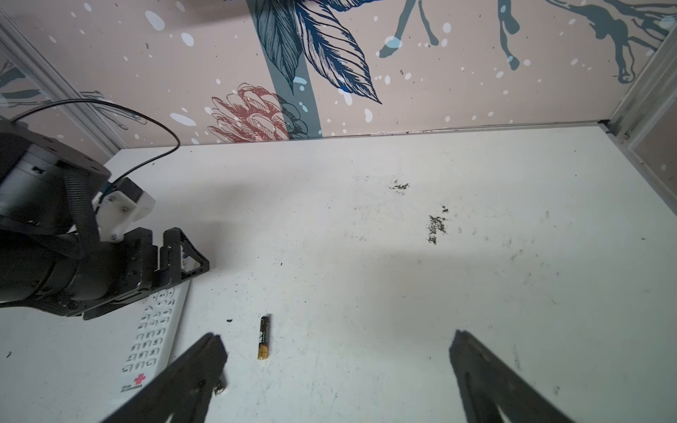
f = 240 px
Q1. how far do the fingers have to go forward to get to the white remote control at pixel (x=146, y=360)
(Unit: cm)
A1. 12.6 cm.

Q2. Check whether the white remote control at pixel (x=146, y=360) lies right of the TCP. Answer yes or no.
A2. No.

